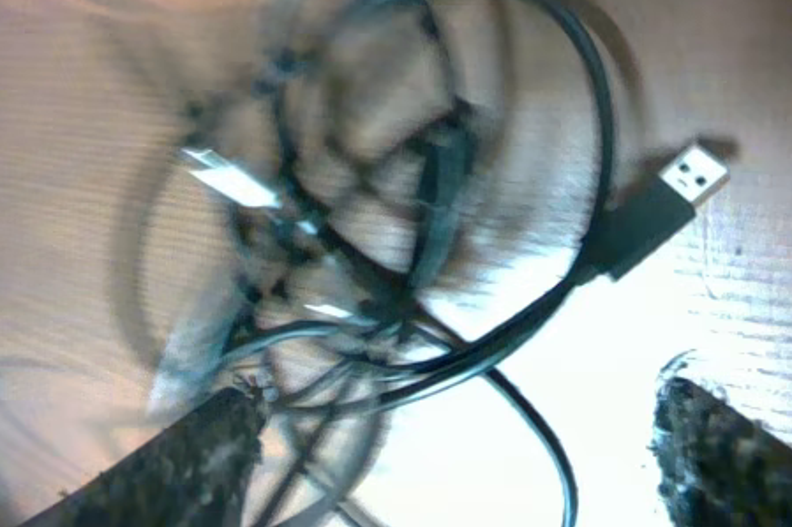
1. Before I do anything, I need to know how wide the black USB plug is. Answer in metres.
0.015 m.
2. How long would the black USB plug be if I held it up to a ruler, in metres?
0.043 m.
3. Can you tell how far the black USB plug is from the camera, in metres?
0.156 m.
